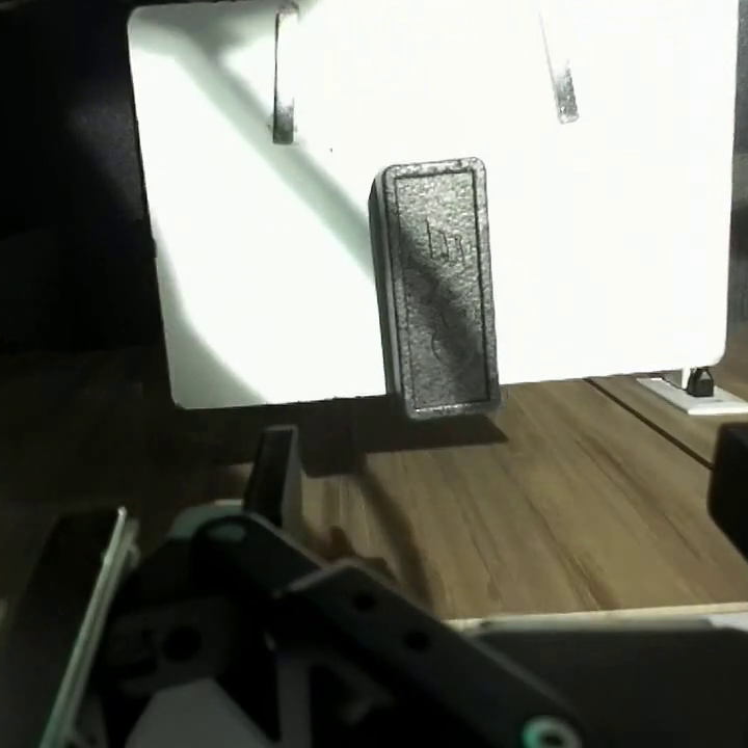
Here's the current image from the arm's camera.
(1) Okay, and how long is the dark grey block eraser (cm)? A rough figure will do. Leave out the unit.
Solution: 12
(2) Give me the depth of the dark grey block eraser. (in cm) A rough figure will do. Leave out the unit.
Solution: 37
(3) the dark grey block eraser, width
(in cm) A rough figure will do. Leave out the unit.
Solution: 5
